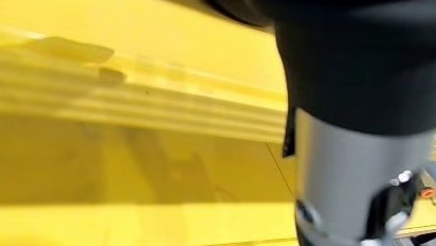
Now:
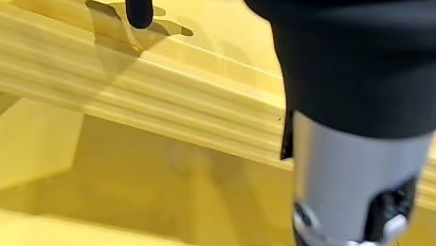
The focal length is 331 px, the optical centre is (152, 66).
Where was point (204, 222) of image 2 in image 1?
[121, 184]
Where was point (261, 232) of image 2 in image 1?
[172, 184]
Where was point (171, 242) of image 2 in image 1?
[92, 206]
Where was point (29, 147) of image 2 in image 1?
out of view
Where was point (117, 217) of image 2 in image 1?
[38, 195]
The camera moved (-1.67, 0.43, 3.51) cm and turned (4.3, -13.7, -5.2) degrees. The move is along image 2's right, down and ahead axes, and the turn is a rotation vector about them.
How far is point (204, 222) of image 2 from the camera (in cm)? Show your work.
Match in image 1: (121, 184)
Lens distortion: small
Without the rotation = (121, 184) rotated by (-4.3, 13.7, 5.2) degrees = (189, 213)
Parallax in x = 189 - 204 = -15 px
Pixels from centre = 189 - 152 = 37 px
Depth = (focal length · move right - pixels from centre · move ahead) / parallax = (331 · (-1.67) - 37 · 3.51) / (-15) = (-552.77 - 129.87) / (-15) = -682.64 / (-15) = 45.5 cm
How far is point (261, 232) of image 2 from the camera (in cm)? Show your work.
Match in image 1: (172, 184)
Lens distortion: small
Without the rotation = (172, 184) rotated by (-4.3, 13.7, 5.2) degrees = (243, 224)
Parallax in x = 243 - 261 = -18 px
Pixels from centre = 243 - 152 = 91 px
Depth = (focal length · move right - pixels from centre · move ahead) / parallax = (331 · (-1.67) - 91 · 3.51) / (-18) = (-552.77 - 319.41) / (-18) = -872.18 / (-18) = 48.5 cm
